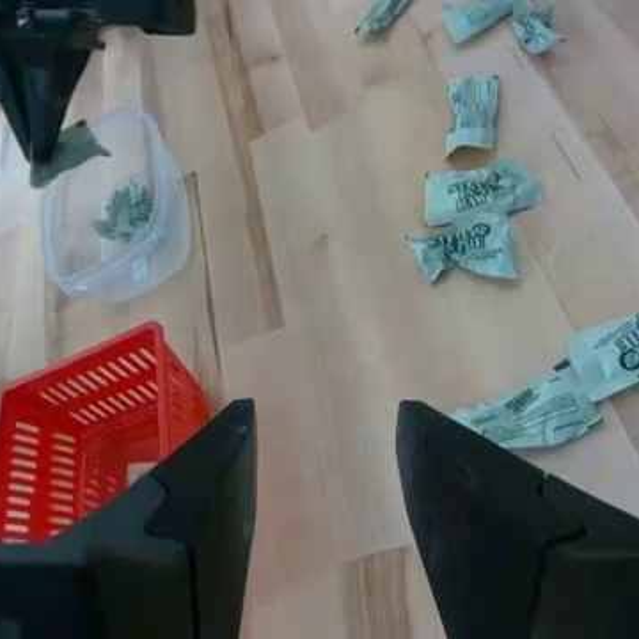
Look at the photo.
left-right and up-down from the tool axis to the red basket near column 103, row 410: Left: 0.11 meters, then down: 0.11 meters
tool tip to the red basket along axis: 0.20 meters
